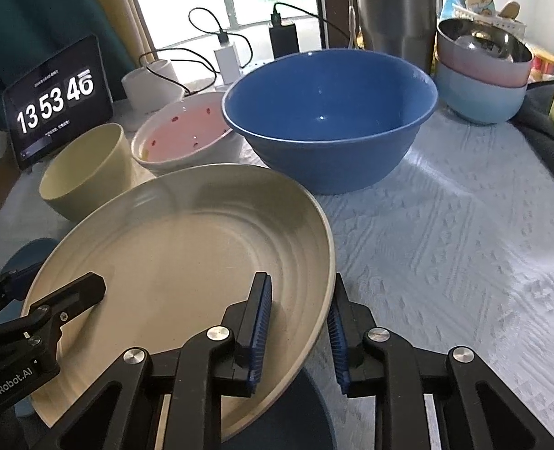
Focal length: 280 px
### Which is at less depth: the point at x=343, y=66 or the point at x=304, y=198? Answer in JSON.
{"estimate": "point at x=304, y=198"}

### Depth reading at the point at x=143, y=208 in centimetres? Answer in JSON.
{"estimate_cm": 19.6}

### Now determine: the point at x=107, y=54 or the point at x=281, y=198, which is farther from the camera? Answer in JSON.
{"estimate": "point at x=107, y=54"}

### Tell me the distance from the viewpoint to the point at x=287, y=245. (in centimetres) Answer in JSON.
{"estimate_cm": 15.1}

